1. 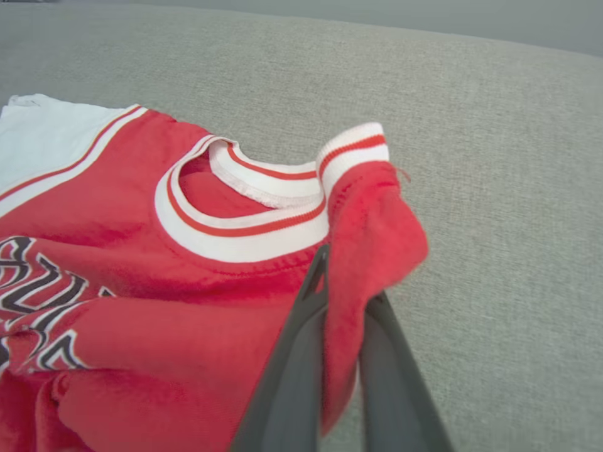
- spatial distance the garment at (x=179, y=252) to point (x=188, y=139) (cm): 8.7
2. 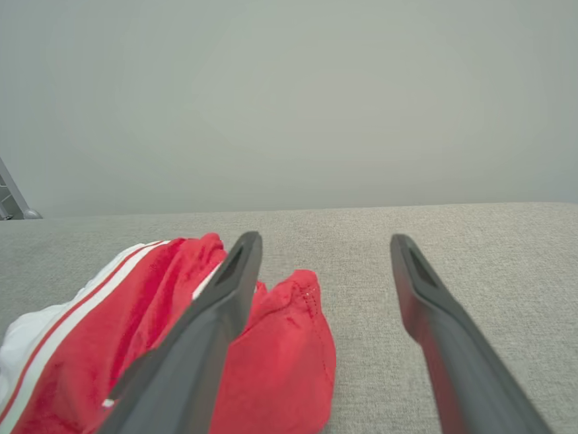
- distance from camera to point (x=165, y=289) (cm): 20.5
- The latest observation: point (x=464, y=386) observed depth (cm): 6.0
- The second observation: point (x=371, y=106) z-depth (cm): 50.9
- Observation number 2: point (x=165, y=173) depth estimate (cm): 64.8
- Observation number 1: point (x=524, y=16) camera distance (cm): 37.5
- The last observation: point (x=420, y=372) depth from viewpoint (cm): 19.2
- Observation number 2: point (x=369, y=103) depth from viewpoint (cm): 50.7
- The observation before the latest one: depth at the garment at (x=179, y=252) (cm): 18.1
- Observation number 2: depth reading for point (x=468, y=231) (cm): 32.1
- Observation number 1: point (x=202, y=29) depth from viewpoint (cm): 30.8
